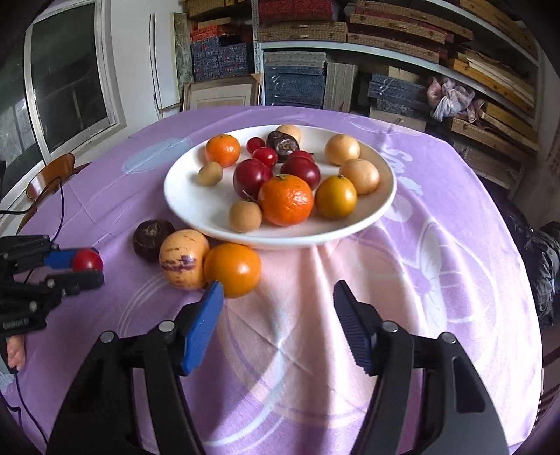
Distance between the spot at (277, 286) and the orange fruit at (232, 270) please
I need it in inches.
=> About 1.6 inches.
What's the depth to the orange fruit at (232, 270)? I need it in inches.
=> About 5.3 inches.
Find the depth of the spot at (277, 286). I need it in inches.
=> About 6.2 inches.
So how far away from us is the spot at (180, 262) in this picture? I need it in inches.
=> About 5.2 inches.
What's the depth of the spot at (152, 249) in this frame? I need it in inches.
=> About 6.4 inches.
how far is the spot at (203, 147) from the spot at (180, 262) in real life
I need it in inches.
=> About 8.3 inches.
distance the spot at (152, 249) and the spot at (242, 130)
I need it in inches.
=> About 9.4 inches.
